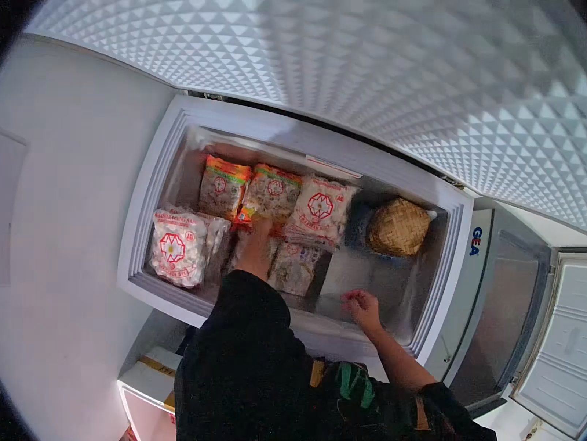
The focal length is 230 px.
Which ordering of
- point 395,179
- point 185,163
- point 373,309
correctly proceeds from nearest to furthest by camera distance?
point 373,309
point 395,179
point 185,163

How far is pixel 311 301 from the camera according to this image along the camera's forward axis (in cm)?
84.4

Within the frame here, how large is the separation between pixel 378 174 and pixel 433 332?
1.504 ft

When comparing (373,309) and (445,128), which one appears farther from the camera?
(373,309)

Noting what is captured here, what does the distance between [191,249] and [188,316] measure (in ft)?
0.509

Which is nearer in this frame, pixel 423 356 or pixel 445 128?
pixel 445 128

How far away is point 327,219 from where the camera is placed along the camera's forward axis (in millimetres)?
639

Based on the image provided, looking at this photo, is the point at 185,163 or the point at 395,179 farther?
the point at 185,163

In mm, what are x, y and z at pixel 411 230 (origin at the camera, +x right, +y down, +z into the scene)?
(328, 27, 572)

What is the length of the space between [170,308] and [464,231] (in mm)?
779

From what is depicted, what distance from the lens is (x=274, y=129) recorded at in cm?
49.4

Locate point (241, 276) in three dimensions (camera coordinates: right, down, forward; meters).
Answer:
(-0.096, 0.100, 0.396)

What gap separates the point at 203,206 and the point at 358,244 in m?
0.607

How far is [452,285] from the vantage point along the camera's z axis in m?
0.483

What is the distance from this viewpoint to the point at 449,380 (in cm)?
47.0

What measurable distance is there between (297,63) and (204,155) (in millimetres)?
581

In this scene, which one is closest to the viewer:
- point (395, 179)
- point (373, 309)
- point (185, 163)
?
point (373, 309)

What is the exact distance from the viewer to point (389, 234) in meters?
0.583

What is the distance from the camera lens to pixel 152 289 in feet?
1.502

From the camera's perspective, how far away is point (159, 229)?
1.570ft

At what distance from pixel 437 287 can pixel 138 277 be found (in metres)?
0.794

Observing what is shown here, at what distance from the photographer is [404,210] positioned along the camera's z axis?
0.579m

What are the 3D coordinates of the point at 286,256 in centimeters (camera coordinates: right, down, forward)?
(-2.4, 12.6, 80.0)
